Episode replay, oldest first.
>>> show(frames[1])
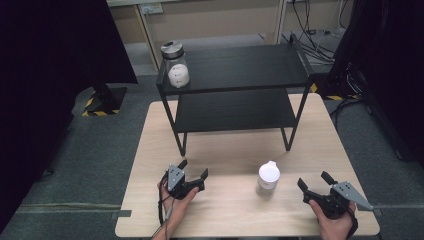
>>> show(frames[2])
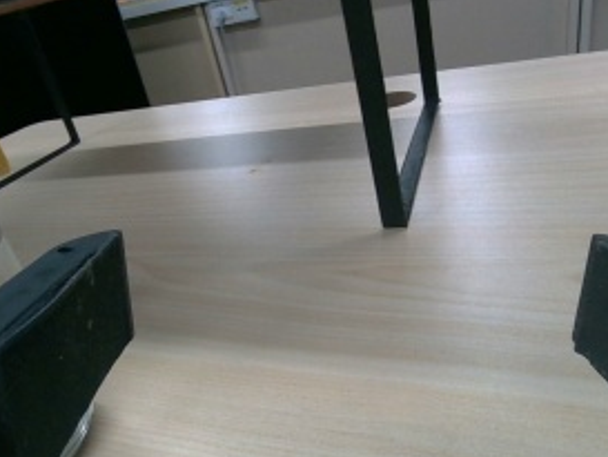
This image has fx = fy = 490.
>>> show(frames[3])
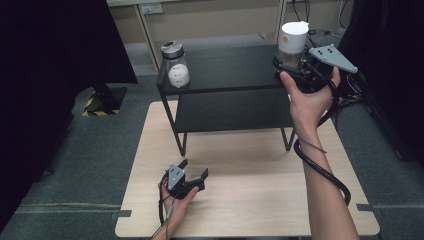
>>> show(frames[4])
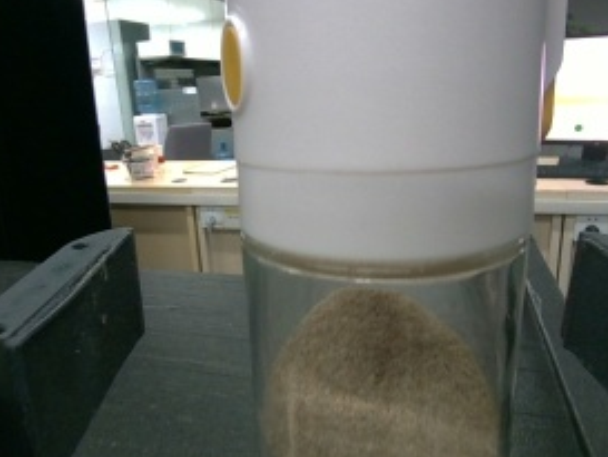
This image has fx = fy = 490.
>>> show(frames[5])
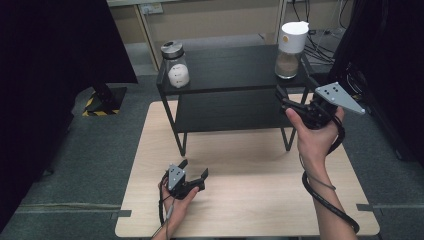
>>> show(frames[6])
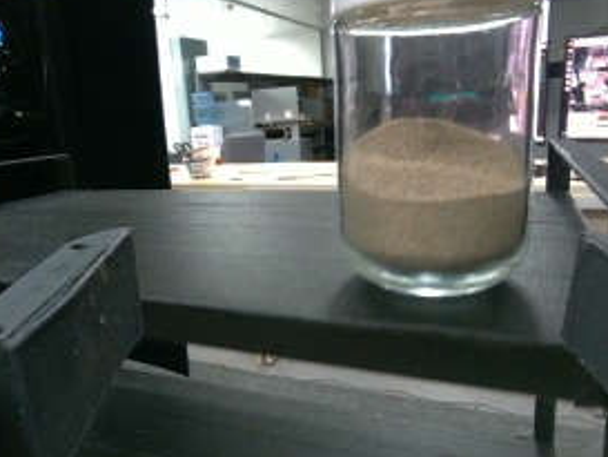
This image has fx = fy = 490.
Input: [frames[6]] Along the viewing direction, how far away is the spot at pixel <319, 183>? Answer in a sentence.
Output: The scene depth at the spot at pixel <319, 183> is 165.5 centimeters.
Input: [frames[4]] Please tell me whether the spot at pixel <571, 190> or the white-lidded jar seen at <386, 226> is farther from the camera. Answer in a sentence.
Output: In terms of distance to the camera, between the spot at pixel <571, 190> and the white-lidded jar seen at <386, 226> the larger belongs to the spot at pixel <571, 190>.
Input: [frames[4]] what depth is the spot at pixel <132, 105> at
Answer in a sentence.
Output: Along the camera's viewing axis, the spot at pixel <132, 105> is 406.8 centimeters out.
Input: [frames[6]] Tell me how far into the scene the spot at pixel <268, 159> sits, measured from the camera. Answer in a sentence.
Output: Measured from the camera, the spot at pixel <268, 159> is 373.0 centimeters away.
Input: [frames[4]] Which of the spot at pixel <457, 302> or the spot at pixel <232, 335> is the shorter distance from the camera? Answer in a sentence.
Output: Of the spot at pixel <457, 302> and the spot at pixel <232, 335>, nearest the camera position is the spot at pixel <457, 302>.
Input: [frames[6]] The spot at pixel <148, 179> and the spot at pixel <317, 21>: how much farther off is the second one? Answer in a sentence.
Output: The spot at pixel <317, 21> sits deeper in the scene than the spot at pixel <148, 179>, by 335.5 centimeters.
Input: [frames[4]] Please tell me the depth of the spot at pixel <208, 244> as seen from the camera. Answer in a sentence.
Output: By my estimate, the spot at pixel <208, 244> is 169.6 centimeters from the camera.
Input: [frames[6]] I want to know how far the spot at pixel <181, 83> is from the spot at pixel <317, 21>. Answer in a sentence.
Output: The Euclidean distance from the spot at pixel <181, 83> to the spot at pixel <317, 21> measures 154.4 centimeters.
